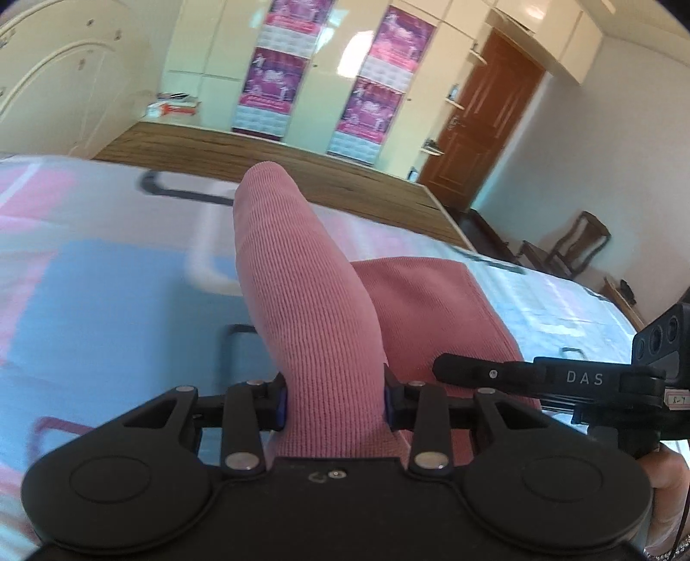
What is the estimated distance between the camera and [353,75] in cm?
189.9

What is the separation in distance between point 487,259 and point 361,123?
6.432 feet

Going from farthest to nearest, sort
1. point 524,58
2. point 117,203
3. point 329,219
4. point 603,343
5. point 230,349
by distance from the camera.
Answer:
point 524,58, point 603,343, point 329,219, point 117,203, point 230,349

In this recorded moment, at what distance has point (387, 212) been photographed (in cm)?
152.3

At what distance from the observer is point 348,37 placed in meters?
1.686

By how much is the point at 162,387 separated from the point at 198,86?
2.280 m

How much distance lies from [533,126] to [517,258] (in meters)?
1.574

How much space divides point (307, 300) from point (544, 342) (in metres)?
0.536

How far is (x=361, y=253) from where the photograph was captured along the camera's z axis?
47.0 cm

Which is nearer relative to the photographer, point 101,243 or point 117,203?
point 101,243

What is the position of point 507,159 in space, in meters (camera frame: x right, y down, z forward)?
(1.891, -1.464, 2.961)

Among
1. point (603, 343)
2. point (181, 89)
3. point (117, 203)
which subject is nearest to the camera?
point (117, 203)

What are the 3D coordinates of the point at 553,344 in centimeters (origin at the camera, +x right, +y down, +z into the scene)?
(40.5, 9.8, 49.2)

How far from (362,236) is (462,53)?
2352 millimetres

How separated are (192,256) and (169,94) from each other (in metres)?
2.080

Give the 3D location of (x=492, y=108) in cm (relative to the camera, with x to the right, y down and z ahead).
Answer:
(157.3, -184.5, 255.7)

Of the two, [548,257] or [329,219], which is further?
[548,257]

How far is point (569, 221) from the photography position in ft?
7.380

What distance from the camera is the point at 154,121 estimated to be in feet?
4.905

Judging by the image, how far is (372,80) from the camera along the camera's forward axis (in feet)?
6.367

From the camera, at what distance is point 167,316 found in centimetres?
27.2

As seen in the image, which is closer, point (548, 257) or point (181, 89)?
point (181, 89)

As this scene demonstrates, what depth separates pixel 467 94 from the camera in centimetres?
243.5
